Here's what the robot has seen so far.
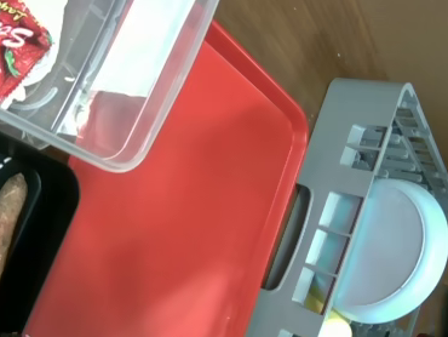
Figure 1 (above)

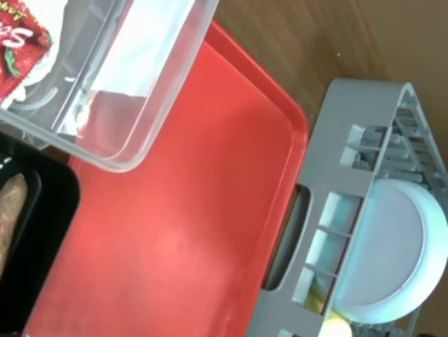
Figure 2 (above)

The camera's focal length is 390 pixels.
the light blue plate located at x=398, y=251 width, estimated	10.2 centimeters
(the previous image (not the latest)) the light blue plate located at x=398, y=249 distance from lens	43.0 centimeters
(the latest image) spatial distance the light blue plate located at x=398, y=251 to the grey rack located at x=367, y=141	15.1 centimeters
